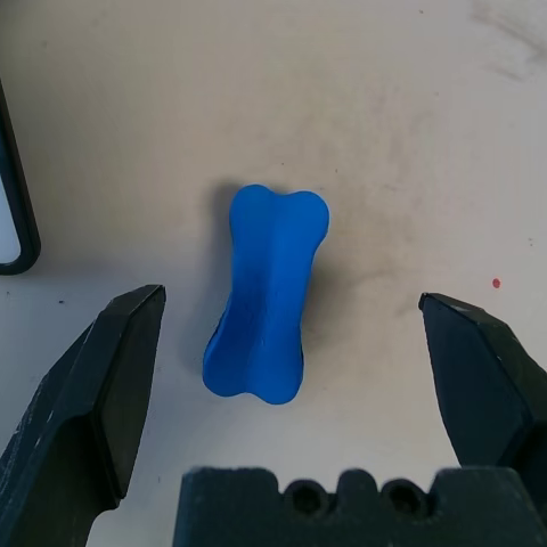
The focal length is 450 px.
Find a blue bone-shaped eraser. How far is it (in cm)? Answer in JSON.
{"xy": [266, 293], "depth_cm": 15.0}
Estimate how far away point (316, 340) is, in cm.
17.1
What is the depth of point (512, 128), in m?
0.169
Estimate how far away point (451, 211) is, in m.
0.171
